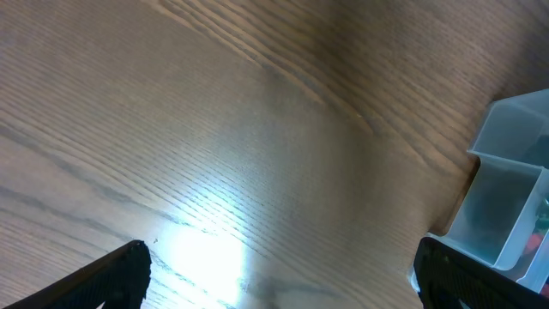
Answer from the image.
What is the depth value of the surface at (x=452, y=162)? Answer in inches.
Depth: 12.5 in.
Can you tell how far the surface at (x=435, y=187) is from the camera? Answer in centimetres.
Maybe 31.9 cm.
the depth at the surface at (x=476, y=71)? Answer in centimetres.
30.7 cm.
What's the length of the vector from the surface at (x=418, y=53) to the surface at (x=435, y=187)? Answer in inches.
The distance is about 6.0 in.
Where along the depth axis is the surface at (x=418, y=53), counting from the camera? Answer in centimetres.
Its depth is about 30.1 cm.
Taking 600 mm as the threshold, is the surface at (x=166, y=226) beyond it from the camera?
No
